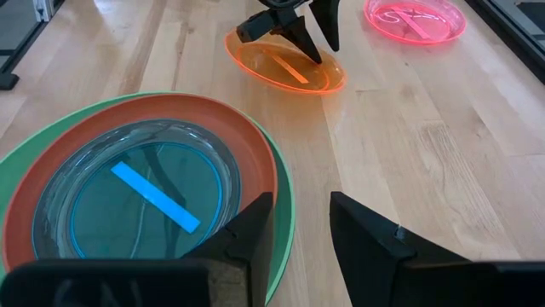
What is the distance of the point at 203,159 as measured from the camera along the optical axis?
25.0 cm

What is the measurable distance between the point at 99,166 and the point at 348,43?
0.366 metres

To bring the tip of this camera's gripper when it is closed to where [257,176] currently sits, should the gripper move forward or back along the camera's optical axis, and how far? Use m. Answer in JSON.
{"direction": "forward", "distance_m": 0.120}

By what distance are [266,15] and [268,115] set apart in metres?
0.115

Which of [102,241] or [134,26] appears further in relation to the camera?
[134,26]

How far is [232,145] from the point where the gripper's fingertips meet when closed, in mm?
149

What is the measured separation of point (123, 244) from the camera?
21.1cm

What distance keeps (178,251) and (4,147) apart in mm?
258

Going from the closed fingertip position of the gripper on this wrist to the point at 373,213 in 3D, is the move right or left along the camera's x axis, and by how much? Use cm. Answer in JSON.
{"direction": "right", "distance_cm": 2.0}

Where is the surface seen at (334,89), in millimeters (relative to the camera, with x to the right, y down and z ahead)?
(77, -83, 352)

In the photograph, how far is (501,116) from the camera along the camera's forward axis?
1.088ft

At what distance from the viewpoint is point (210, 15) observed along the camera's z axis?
1.518 ft

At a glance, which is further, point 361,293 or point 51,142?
point 51,142

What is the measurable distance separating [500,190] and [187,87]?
37.2 centimetres

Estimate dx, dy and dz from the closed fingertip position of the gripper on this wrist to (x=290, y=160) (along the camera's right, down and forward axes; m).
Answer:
(0.007, -0.013, 0.184)

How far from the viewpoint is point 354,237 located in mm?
80

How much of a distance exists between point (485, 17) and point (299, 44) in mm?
344

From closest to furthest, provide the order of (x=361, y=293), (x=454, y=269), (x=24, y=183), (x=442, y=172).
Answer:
(x=454, y=269) → (x=361, y=293) → (x=24, y=183) → (x=442, y=172)

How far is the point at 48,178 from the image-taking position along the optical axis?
217 millimetres

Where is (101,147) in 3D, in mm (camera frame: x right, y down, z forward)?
(-152, -7, 241)

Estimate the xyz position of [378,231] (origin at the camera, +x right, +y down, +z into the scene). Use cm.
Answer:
(2.7, 2.0, 7.2)

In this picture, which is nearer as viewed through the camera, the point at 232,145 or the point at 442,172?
the point at 232,145

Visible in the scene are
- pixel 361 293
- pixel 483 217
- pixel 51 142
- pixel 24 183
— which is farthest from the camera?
pixel 483 217

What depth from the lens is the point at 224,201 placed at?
0.227 meters

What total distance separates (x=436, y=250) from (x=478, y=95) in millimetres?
383

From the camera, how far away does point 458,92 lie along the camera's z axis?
0.356 meters

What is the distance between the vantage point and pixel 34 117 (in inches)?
13.01
